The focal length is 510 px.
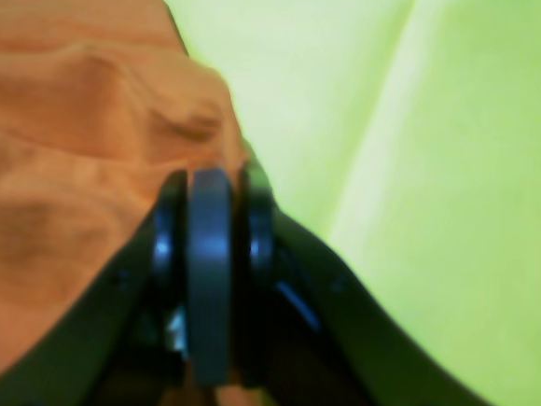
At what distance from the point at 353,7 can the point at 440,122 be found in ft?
0.168

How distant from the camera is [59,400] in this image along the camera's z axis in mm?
55

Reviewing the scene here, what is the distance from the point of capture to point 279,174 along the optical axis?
17.2 cm

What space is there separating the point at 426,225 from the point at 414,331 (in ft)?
0.116

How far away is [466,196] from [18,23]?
158 mm

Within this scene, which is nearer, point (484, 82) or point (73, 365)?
point (73, 365)

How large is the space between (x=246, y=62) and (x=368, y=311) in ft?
0.401

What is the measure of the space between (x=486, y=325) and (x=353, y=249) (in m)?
0.049

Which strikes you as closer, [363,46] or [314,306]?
[314,306]

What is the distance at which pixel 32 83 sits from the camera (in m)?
0.153

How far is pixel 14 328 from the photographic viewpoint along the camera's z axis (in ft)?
0.465

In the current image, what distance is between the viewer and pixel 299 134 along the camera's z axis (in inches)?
6.93

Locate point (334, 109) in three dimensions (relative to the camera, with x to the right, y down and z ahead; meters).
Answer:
(0.021, -0.032, 0.180)

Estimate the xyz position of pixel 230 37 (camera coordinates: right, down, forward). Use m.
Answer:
(-0.014, -0.057, 0.179)

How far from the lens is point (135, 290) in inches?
3.04

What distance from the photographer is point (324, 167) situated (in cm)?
17.5

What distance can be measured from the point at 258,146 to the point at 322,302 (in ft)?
0.335

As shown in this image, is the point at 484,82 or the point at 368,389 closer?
the point at 368,389

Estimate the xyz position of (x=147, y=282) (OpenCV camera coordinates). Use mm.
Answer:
(-20, 13, 80)

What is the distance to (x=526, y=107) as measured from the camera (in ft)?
0.624

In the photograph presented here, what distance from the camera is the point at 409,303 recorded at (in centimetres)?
16.9
